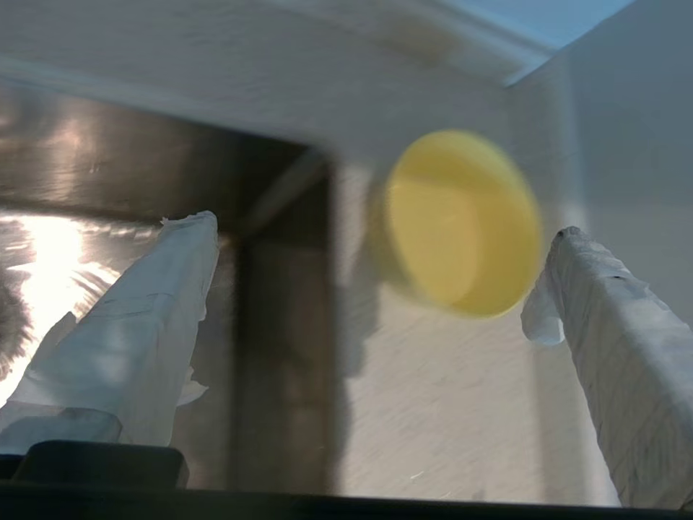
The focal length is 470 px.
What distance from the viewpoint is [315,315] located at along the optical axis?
32.1 cm

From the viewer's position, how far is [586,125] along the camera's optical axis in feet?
1.205

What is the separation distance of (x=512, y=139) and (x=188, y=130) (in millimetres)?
259

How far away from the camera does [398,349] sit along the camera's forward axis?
30.1 centimetres

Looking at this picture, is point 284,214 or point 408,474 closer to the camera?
point 408,474

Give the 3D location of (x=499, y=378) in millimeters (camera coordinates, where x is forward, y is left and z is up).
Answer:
(327, -107, -83)

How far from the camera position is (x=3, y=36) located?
264mm

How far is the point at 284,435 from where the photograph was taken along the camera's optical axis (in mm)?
347

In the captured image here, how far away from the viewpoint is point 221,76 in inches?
12.01

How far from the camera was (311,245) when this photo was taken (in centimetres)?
34.2

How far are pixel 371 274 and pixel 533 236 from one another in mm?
115

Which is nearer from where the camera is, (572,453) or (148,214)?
(572,453)

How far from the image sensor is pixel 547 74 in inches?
15.52

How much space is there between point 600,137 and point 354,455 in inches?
11.81

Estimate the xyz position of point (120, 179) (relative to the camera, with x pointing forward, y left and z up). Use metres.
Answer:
(0.369, 0.183, 0.065)

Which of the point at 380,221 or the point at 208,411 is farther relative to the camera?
the point at 208,411

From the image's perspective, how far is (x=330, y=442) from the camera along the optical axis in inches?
11.12

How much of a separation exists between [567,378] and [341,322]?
0.562 feet

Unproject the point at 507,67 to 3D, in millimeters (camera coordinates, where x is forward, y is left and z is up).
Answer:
(402, -139, 166)

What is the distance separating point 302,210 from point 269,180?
0.039 m

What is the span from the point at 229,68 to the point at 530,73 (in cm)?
25.8
